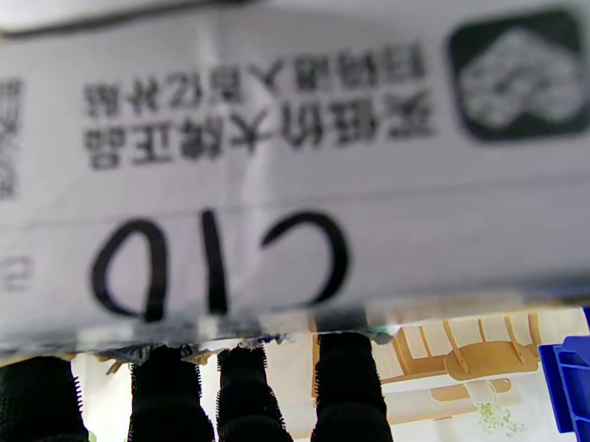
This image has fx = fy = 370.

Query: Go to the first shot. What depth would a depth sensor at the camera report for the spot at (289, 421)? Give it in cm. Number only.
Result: 57.8
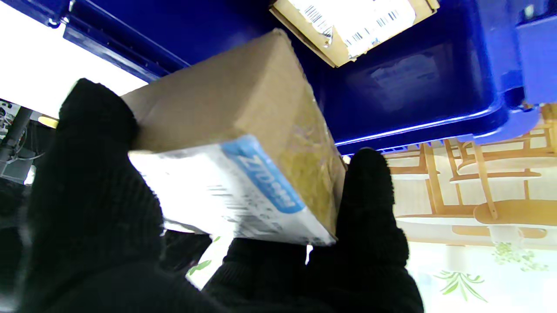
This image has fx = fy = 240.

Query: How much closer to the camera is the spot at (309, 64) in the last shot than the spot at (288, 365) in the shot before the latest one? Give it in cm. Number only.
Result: 33.6
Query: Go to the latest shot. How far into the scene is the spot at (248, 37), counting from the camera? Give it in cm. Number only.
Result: 21.9
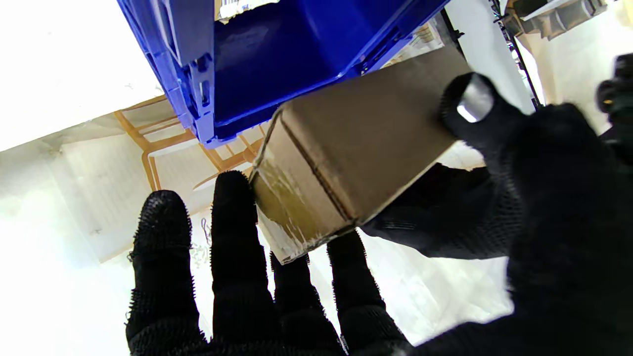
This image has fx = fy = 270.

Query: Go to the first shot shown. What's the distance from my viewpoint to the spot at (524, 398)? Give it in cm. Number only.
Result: 66.7
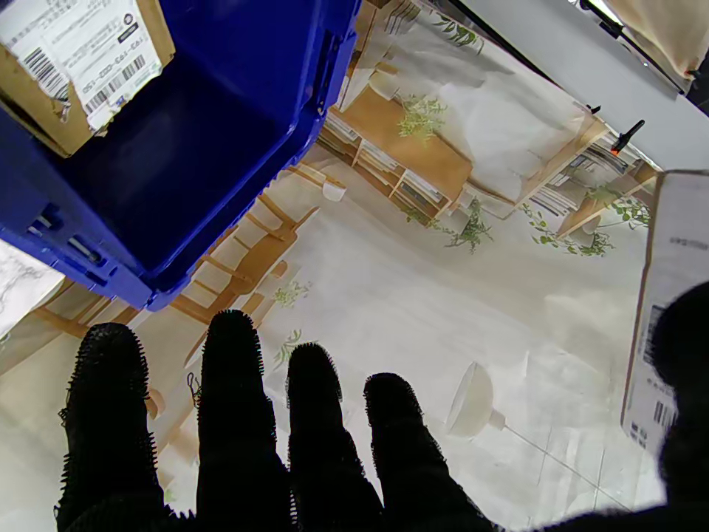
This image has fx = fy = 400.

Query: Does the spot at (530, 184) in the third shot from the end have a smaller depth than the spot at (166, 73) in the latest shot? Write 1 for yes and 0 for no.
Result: 0
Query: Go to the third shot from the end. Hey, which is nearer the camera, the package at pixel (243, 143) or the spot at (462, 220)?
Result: package at pixel (243, 143)
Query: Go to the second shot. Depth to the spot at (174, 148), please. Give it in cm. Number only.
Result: 7.1
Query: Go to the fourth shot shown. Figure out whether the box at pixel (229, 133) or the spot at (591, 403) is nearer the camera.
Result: box at pixel (229, 133)
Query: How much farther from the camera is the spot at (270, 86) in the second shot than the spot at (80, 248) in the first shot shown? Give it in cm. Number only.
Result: 3.6
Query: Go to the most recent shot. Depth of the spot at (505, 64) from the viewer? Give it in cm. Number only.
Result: 114.3
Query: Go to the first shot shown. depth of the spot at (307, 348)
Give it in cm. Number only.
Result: 63.7
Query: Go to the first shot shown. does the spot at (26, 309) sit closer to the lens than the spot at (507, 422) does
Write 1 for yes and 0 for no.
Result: 1
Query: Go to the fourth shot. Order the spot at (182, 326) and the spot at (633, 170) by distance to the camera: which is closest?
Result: spot at (182, 326)
